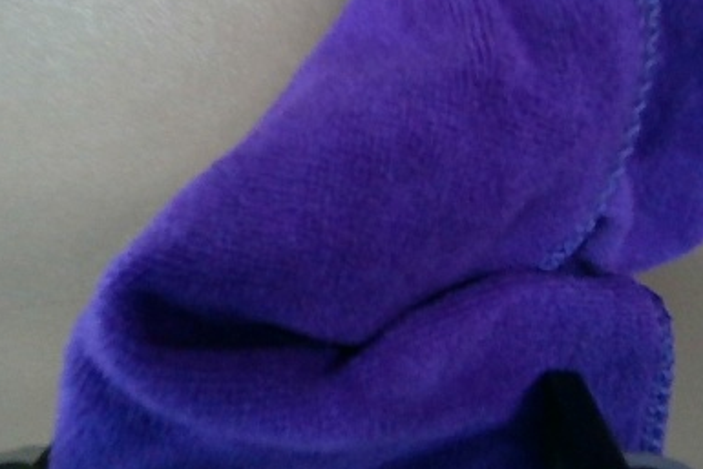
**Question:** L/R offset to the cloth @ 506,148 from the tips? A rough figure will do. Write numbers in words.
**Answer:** right twenty-seven millimetres

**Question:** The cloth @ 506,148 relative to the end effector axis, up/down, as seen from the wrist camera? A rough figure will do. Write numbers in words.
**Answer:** up sixty-three millimetres

